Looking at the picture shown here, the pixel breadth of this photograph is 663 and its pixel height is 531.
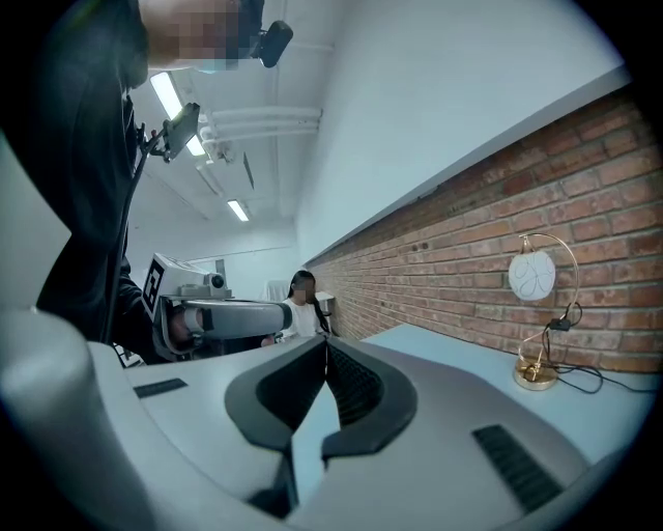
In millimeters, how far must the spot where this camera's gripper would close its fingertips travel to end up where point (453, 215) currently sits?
713

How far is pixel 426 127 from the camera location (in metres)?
0.413

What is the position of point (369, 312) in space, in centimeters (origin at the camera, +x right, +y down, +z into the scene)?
(36.6, 48.2, 136.6)

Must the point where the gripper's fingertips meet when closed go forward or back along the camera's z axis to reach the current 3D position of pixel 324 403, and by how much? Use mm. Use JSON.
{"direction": "forward", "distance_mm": 282}

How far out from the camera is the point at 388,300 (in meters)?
1.060

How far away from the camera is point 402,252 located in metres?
0.876

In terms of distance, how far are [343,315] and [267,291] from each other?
1.084 meters

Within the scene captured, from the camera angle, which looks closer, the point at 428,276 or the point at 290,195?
the point at 428,276

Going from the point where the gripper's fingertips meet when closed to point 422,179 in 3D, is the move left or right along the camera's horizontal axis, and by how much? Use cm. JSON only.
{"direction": "right", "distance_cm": 36.2}

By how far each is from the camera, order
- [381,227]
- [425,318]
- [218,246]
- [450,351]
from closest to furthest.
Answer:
[450,351] < [425,318] < [381,227] < [218,246]

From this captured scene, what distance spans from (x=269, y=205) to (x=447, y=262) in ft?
14.730

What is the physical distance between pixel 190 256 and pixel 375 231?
17.981 ft

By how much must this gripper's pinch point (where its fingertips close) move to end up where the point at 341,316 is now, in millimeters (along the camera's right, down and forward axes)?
(178, 769, 2073)

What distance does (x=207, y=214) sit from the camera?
385.9cm

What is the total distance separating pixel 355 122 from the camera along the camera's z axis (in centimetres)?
83.2

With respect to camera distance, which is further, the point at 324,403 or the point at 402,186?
the point at 402,186

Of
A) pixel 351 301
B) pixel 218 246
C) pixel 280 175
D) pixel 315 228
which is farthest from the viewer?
pixel 218 246

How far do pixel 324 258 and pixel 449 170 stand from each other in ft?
7.580

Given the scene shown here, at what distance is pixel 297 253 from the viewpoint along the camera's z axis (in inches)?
190.49

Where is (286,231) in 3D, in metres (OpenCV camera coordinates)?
(-1.375, -0.909, 4.827)

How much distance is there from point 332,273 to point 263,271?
3031 millimetres

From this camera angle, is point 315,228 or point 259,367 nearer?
point 259,367

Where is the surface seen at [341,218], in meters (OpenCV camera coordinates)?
(0.102, -0.363, 1.319)

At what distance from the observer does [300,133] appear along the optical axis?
60.47 inches

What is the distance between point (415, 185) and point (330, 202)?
106.2 cm

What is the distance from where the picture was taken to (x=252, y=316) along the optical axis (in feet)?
0.411

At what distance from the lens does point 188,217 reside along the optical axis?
148.88 inches
